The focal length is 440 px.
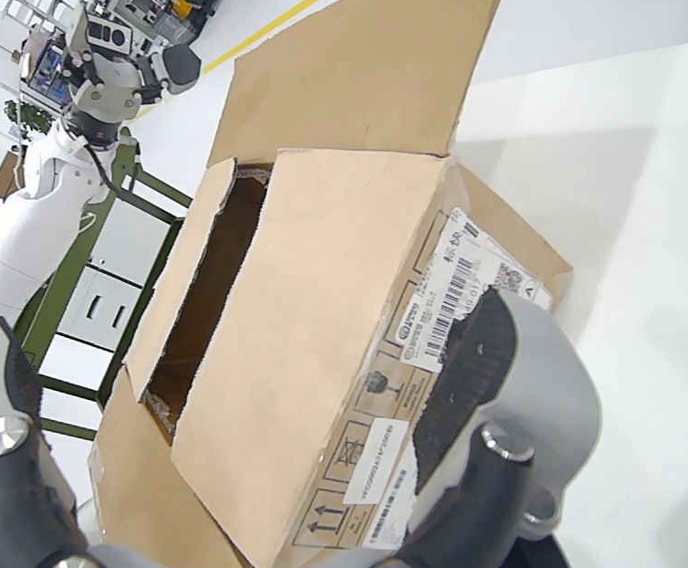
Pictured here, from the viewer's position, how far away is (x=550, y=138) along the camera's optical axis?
0.38m

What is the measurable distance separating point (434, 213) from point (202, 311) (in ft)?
1.01

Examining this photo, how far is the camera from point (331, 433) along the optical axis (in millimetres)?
214

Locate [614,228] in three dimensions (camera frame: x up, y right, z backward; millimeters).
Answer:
(37, 180, -324)

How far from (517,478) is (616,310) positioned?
10.89 inches

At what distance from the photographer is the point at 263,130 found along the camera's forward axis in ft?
1.20

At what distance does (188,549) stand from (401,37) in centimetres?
33.3

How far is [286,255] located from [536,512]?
0.689 feet

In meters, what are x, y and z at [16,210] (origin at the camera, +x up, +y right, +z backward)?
(0.090, -0.389, -0.453)

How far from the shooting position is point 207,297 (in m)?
0.45

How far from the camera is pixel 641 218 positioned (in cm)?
31.4

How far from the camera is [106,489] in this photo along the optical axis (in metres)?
0.35

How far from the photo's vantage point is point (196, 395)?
0.925ft

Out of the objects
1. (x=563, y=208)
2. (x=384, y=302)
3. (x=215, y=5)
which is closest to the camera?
(x=384, y=302)

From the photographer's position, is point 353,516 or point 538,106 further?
point 538,106

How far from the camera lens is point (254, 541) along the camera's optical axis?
216mm

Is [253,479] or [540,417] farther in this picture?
[253,479]

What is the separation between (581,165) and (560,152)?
2.2 cm

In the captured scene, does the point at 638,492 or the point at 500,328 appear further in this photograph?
the point at 638,492

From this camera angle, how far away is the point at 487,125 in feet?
1.40

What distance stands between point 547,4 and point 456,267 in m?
1.25

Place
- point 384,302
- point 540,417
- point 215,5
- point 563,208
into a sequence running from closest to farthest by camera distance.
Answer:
point 540,417 < point 384,302 < point 563,208 < point 215,5

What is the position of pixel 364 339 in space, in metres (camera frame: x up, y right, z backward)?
(-0.027, 0.009, -0.218)
